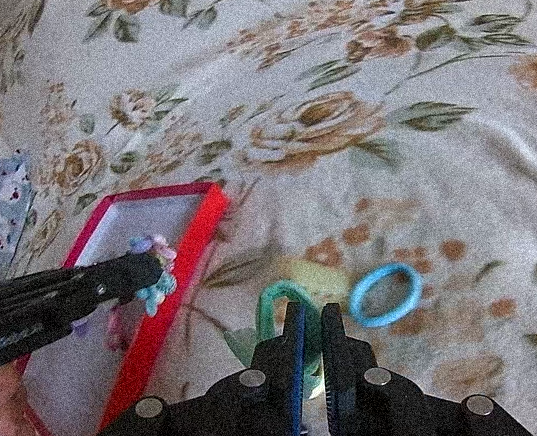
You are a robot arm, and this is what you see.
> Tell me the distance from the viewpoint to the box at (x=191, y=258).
Approximately 11.0 in.
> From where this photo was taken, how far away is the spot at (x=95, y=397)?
Approximately 9.6 in.
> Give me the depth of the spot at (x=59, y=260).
Approximately 18.2 in.
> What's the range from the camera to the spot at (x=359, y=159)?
Approximately 9.9 in.
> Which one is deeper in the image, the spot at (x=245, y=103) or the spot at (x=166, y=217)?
The spot at (x=245, y=103).
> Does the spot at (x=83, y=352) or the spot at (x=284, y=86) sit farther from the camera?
The spot at (x=284, y=86).
